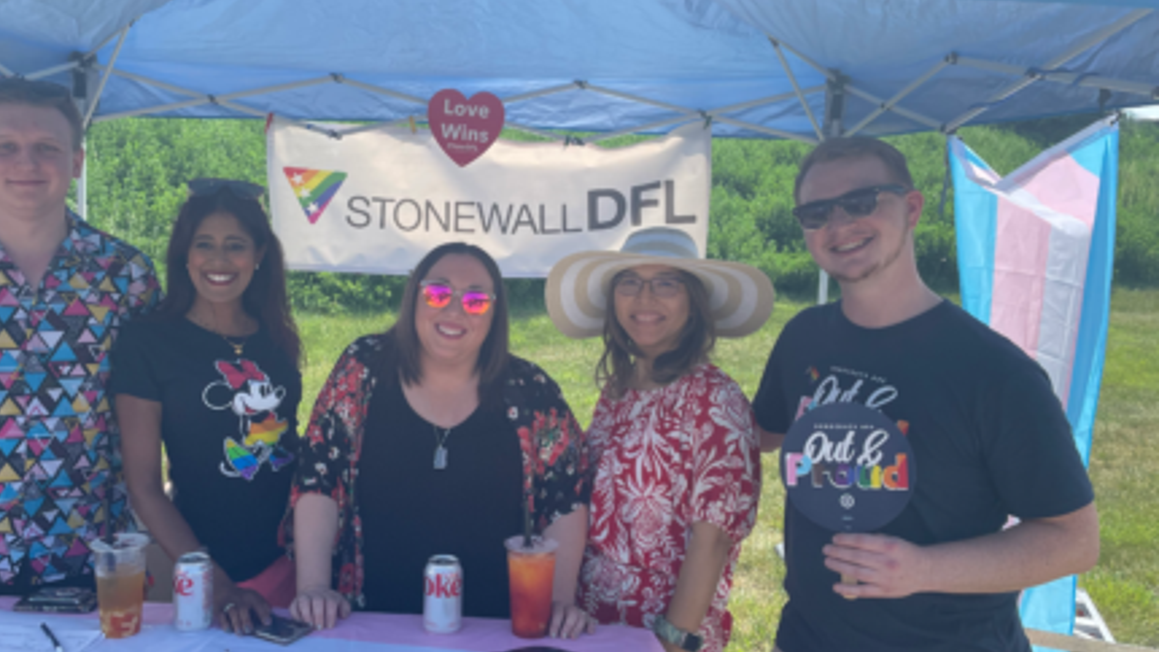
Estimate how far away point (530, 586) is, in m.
1.589
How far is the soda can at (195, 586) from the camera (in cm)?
160.6
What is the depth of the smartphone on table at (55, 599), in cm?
169.9
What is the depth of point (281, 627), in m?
1.610
